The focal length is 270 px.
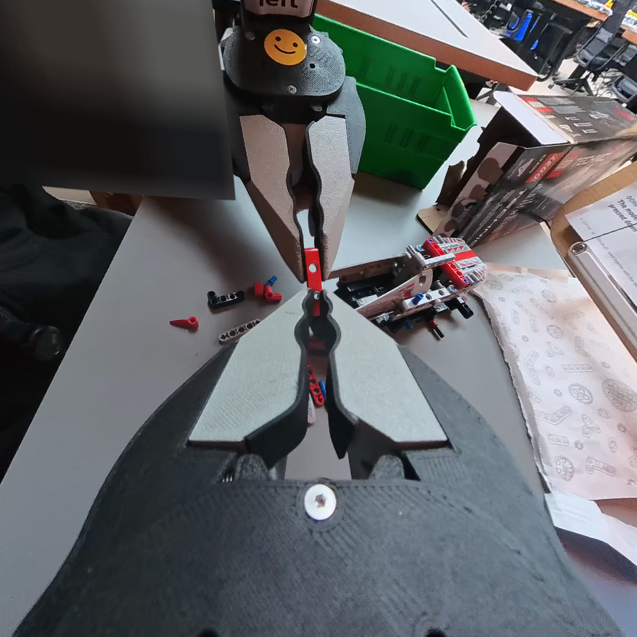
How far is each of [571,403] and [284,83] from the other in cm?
35.1

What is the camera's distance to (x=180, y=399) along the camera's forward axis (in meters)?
0.074

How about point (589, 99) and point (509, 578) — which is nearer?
point (509, 578)

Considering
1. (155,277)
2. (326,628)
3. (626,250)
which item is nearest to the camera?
(326,628)

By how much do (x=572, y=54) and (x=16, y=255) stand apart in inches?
261.17

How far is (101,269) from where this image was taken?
260 mm

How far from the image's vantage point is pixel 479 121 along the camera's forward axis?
0.627m

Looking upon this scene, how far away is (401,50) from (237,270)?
0.465m

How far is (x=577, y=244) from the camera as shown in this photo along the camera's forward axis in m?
0.289

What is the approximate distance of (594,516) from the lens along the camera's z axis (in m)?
0.206

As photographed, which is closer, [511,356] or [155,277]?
[155,277]

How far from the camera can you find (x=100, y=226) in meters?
0.300

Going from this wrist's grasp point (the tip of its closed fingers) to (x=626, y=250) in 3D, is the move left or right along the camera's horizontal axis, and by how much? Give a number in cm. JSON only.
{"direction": "right", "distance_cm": 31.0}

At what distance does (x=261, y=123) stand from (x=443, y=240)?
180 mm

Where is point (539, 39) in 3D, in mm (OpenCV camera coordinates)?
(1995, -2513, 2411)

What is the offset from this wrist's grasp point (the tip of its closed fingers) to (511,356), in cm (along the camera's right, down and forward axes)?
(20.2, 5.3, 12.7)

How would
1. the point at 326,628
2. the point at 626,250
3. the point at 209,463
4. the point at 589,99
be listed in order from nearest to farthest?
the point at 326,628, the point at 209,463, the point at 626,250, the point at 589,99

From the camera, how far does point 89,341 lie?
0.676 feet

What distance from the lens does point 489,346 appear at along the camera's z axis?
11.50 inches

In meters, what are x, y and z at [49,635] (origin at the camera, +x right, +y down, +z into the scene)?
(-0.039, 0.046, 0.039)

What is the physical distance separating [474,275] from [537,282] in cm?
16.8

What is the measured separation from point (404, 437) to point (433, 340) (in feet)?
0.776

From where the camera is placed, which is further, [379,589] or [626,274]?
[626,274]

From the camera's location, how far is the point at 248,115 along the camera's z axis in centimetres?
15.8

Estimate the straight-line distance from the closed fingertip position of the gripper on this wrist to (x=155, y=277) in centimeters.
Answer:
17.7

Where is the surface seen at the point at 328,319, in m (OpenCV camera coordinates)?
(0.004, 0.000, 0.112)

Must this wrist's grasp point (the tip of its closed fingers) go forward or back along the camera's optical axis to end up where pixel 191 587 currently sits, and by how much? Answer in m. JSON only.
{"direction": "back", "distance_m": 0.113}
